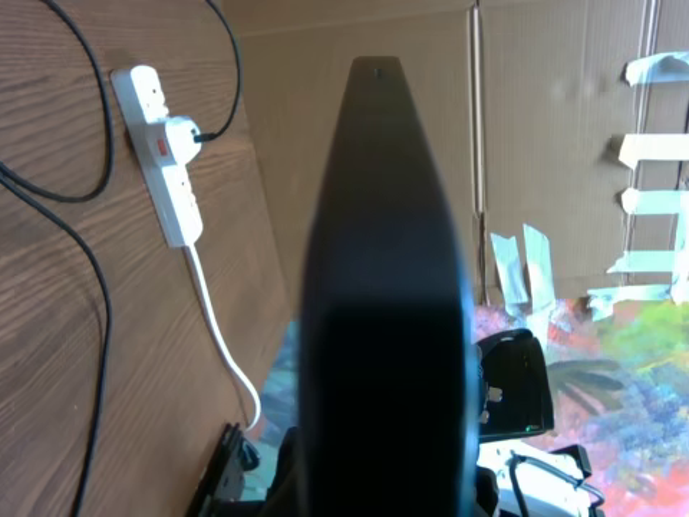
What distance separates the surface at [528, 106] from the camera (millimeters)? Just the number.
852
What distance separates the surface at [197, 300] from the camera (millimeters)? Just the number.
653
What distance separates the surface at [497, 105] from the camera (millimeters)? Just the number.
858
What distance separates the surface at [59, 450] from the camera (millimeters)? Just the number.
397
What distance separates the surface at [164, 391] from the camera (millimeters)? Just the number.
552
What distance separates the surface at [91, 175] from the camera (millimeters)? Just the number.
466
